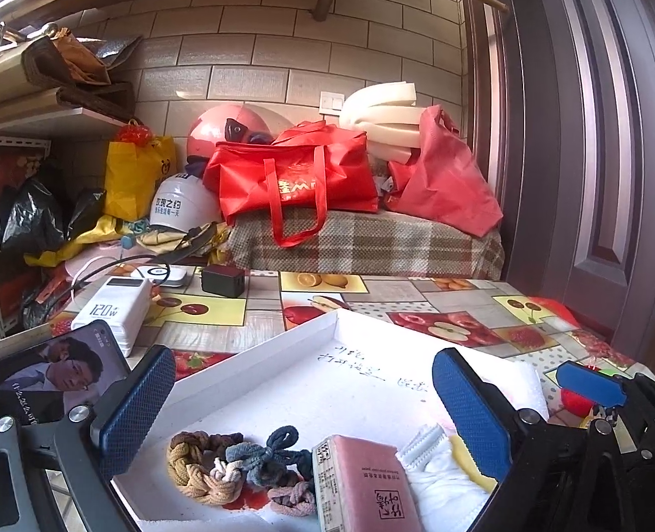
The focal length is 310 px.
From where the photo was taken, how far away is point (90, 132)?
0.67 metres

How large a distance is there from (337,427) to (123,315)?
239 mm

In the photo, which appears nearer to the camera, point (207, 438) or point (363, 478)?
point (363, 478)

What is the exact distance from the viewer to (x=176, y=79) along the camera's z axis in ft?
2.77

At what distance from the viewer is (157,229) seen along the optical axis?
28.72 inches

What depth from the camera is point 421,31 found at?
933 mm

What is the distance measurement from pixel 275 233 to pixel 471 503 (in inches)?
24.81

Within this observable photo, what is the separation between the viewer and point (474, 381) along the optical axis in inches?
3.38

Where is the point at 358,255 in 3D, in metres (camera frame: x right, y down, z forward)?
(0.075, -0.025, 0.746)

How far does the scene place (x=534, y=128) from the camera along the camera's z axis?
704 millimetres

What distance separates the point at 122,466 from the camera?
5.6 centimetres

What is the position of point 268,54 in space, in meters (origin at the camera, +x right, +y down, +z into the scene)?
(-0.193, -0.741, 0.883)

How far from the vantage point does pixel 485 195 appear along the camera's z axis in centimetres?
71.4

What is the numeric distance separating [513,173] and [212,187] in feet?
2.80

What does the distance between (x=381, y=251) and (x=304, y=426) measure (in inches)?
22.58

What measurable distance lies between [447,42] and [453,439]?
1.36 m

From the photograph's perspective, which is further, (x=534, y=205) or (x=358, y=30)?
(x=358, y=30)

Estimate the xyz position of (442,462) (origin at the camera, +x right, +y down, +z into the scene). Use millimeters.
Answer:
(71, 117, 149)

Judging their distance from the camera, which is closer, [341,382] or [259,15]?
[341,382]

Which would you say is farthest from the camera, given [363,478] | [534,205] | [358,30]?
[358,30]

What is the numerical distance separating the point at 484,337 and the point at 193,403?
0.40 metres

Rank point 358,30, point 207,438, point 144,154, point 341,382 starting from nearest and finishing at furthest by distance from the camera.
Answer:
point 207,438 → point 341,382 → point 144,154 → point 358,30

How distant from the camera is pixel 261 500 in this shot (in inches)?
5.73
